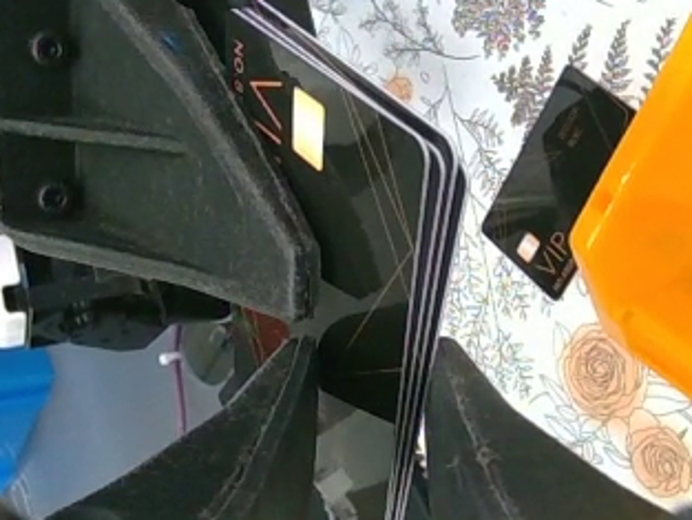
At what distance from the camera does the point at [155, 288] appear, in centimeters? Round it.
~48cm.

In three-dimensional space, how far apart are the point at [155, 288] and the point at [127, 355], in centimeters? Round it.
~23cm.

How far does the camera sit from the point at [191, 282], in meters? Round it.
~0.15m.

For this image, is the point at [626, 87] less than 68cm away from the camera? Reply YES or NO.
YES.

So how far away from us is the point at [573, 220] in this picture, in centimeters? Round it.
~36cm.

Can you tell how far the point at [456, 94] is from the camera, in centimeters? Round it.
~41cm.

